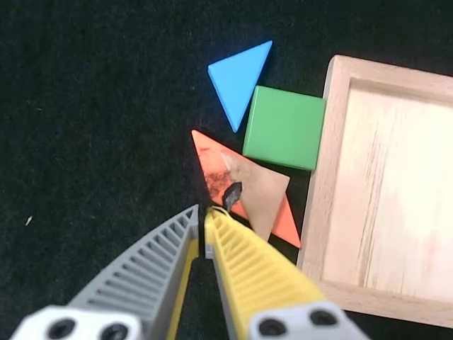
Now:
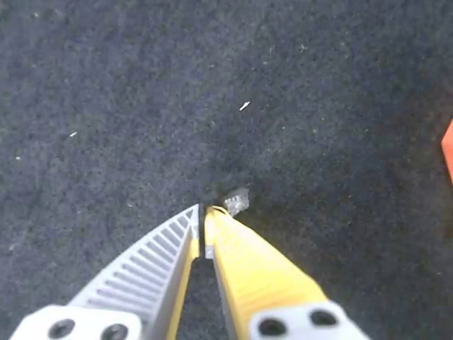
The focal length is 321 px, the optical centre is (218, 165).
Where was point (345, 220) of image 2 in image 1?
hidden
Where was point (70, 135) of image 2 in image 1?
out of view
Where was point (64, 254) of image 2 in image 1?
out of view
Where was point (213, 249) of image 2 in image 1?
on the gripper
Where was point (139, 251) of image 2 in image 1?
on the gripper
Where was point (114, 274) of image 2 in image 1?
on the gripper
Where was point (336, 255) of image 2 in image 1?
hidden
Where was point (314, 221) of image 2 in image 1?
hidden
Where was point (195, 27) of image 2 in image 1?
out of view
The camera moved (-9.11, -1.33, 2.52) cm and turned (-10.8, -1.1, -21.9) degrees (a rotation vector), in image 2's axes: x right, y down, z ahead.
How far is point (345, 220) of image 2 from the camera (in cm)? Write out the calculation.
In image 1: hidden, so can't triangulate
Depth ≈ 13.1 cm
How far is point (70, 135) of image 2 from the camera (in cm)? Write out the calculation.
In image 1: out of view, so can't triangulate
Depth ≈ 12.6 cm
